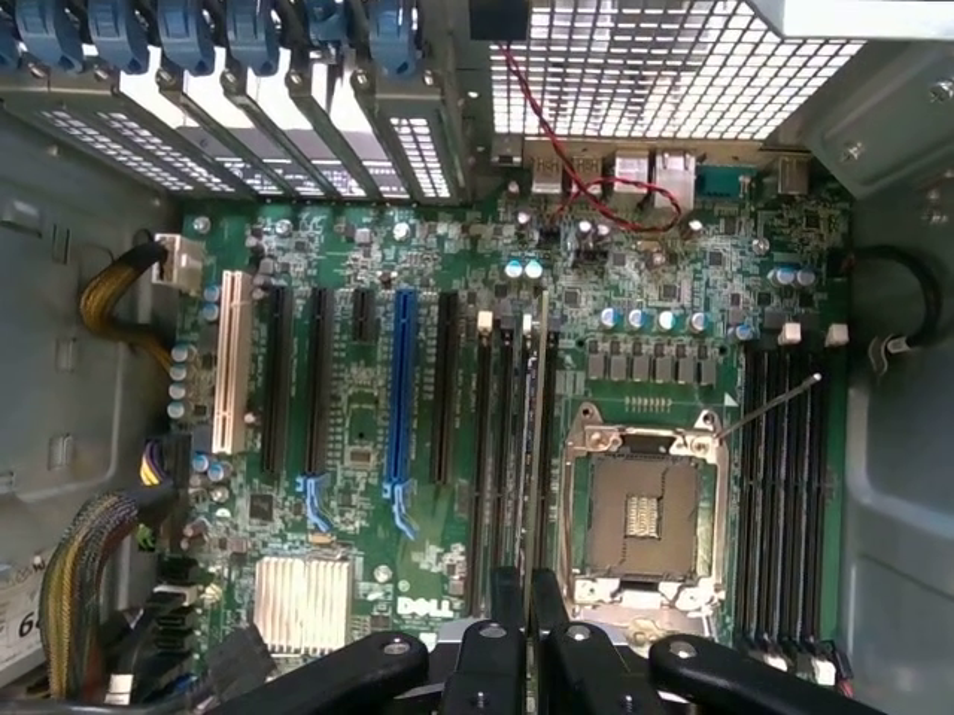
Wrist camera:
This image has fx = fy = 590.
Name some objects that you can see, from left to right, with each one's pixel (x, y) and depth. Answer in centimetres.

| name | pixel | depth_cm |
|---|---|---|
| yellow black cable bundle | [70, 618] | 20.6 |
| yellow black cable bundle | [97, 303] | 22.2 |
| black cable | [133, 648] | 24.6 |
| yellow black cable bundle | [152, 474] | 25.1 |
| metal expansion slot cover | [233, 370] | 27.3 |
| silver heatsink | [301, 604] | 27.5 |
| green motherboard | [388, 408] | 28.5 |
| black cable | [924, 277] | 22.0 |

